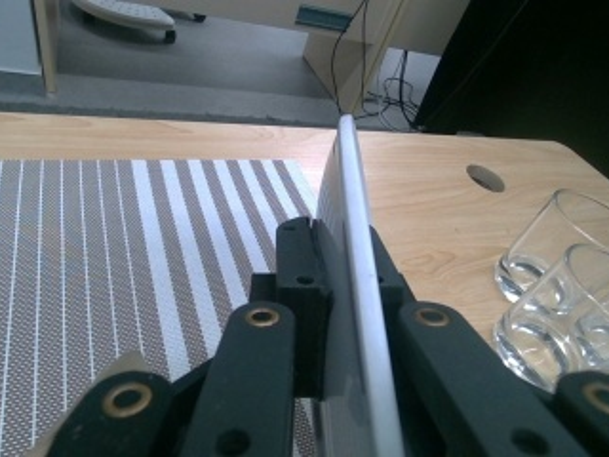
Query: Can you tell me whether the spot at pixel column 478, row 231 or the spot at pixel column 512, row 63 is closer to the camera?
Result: the spot at pixel column 478, row 231
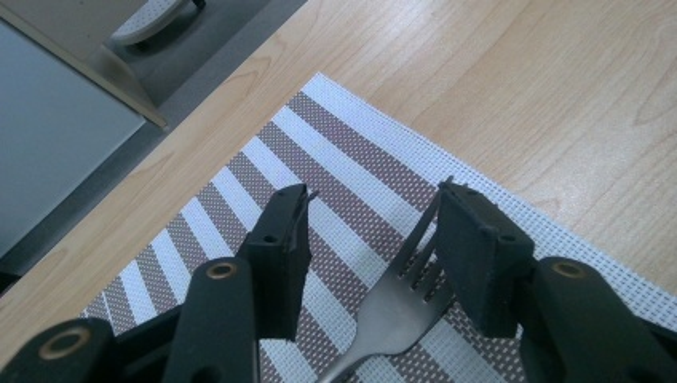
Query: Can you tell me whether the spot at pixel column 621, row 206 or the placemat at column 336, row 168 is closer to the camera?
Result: the spot at pixel column 621, row 206
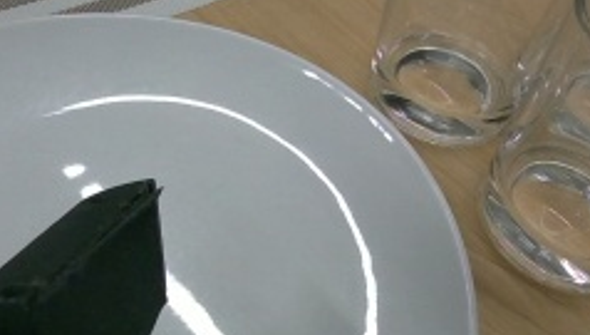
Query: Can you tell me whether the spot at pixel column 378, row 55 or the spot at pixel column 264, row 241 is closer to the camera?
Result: the spot at pixel column 264, row 241
